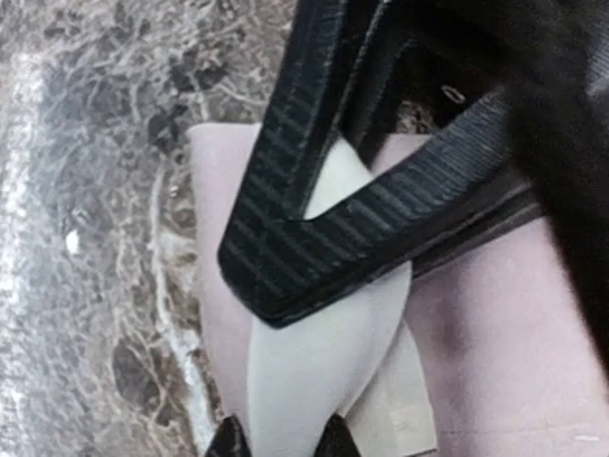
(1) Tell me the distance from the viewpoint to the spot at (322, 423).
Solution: 8.2 centimetres
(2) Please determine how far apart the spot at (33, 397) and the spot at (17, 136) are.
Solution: 5.9 centimetres
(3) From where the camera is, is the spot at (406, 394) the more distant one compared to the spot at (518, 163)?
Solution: Yes
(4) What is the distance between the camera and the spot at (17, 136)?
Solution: 10.9 centimetres
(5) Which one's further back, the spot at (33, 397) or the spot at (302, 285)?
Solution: The spot at (33, 397)
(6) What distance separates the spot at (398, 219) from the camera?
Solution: 7.0 centimetres
